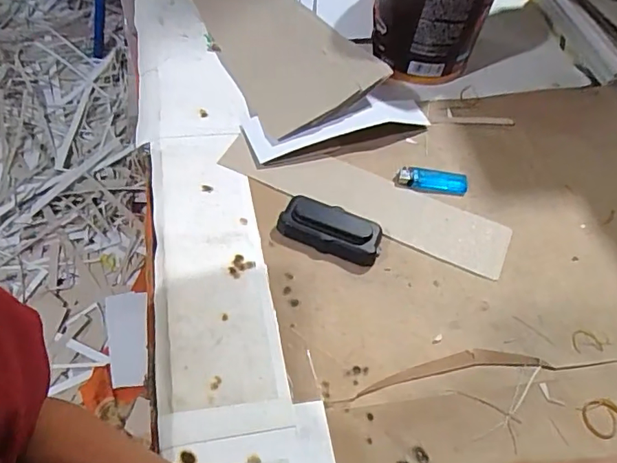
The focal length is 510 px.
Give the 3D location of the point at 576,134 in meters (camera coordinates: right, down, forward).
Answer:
(0.345, -0.125, 0.695)

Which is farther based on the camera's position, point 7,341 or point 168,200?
point 168,200

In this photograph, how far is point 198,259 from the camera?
517 millimetres

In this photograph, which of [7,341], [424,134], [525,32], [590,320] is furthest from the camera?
[525,32]

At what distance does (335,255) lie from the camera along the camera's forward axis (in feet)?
1.764

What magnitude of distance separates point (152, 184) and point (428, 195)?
31.9cm

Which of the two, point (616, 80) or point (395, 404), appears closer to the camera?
point (395, 404)

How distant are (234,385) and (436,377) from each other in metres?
0.184

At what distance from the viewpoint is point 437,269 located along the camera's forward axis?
0.554 meters

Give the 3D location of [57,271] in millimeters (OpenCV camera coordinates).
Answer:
(-635, 101, 1254)

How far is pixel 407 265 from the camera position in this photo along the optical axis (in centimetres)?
55.1

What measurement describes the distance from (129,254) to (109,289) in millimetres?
109

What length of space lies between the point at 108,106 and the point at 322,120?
1.075m

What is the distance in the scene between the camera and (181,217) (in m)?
0.547

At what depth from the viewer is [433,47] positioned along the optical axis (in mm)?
688

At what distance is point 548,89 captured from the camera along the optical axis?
0.759m

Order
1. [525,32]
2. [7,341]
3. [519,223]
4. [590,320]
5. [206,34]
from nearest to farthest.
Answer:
[7,341], [590,320], [519,223], [206,34], [525,32]

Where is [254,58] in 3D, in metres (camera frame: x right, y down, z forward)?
(-0.075, -0.239, 0.711)

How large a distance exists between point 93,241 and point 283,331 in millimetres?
993

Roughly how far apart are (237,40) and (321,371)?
50.3cm

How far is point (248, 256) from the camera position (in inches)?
20.58

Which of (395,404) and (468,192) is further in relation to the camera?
(468,192)

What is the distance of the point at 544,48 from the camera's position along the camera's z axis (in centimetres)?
80.9
